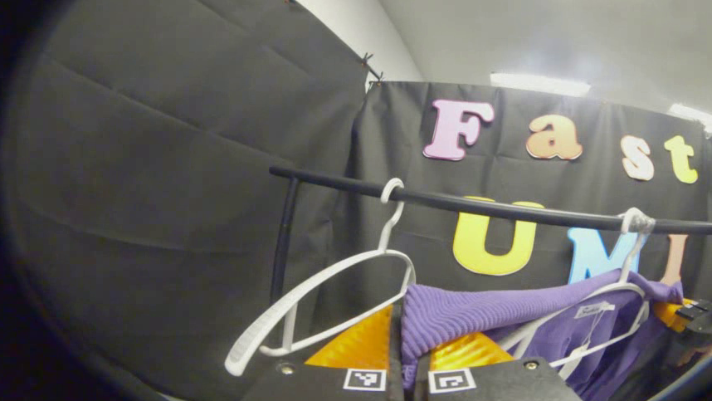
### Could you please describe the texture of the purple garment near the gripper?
Ribbed knit

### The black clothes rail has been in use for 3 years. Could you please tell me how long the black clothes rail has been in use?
3 years

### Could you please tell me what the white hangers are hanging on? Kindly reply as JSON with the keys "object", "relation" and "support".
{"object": "white hangers", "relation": "on", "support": "black rail"}

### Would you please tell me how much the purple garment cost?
I'm afraid the photo doesn't show what the purple garment cost, so I can't tell.

### depth of the purple knit sweater seen at (467, 315)
(in millimeters) Just the number.
112

